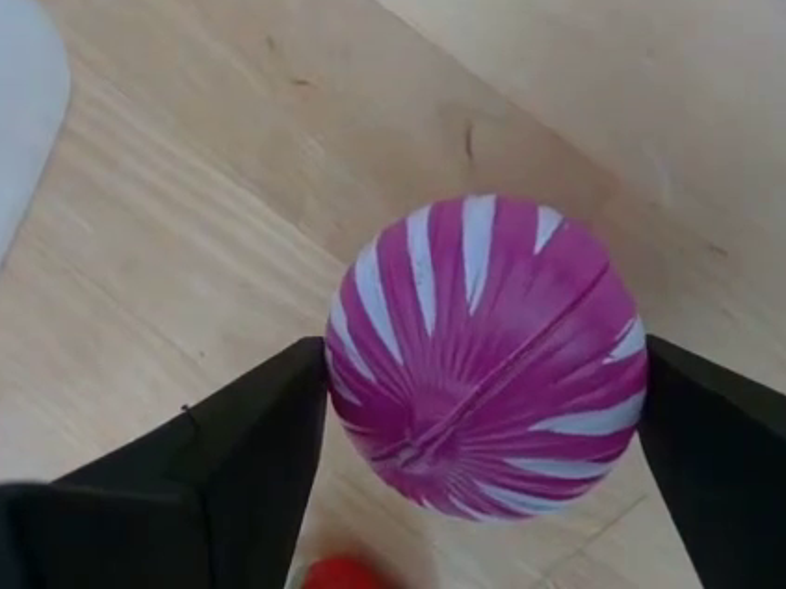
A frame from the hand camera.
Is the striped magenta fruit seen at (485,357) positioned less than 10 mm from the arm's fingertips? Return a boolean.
false

